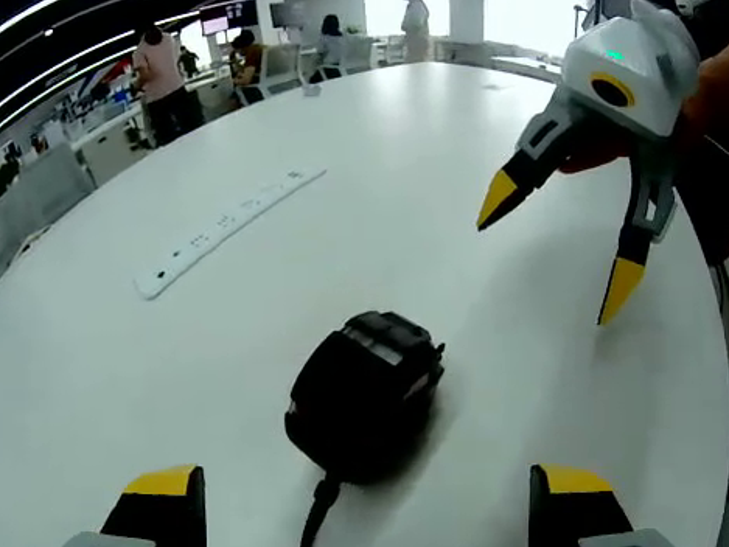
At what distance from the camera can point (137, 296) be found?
30.7 cm

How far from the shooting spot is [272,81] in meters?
2.87

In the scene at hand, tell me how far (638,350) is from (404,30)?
16.924 ft

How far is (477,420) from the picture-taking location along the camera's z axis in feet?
0.62

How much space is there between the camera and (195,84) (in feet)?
9.55

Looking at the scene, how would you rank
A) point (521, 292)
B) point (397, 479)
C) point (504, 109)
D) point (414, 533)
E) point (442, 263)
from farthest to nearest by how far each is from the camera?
point (504, 109), point (442, 263), point (521, 292), point (397, 479), point (414, 533)

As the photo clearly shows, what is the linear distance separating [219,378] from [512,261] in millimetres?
278

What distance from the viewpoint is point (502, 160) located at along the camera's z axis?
47.0 cm

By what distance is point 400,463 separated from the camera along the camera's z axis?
0.17m

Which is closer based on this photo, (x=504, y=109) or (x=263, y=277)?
(x=263, y=277)

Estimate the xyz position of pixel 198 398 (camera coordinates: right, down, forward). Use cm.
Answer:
(-12.8, 9.1, 21.4)

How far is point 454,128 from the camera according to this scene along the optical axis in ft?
1.93

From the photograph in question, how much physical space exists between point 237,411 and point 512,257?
0.909 ft

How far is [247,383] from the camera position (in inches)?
8.77

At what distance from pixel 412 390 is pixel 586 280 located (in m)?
0.24

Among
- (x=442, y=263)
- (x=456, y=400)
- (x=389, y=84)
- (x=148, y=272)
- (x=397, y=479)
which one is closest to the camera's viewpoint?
(x=397, y=479)

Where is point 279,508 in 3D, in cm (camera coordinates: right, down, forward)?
(-5.4, 13.9, 15.6)

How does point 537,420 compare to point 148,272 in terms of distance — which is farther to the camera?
point 148,272

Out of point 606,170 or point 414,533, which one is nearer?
point 414,533

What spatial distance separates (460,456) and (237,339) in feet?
0.63

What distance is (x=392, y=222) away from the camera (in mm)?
352

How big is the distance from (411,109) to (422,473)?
28.91 inches

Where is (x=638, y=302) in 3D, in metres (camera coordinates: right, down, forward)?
(0.271, 0.020, 0.244)
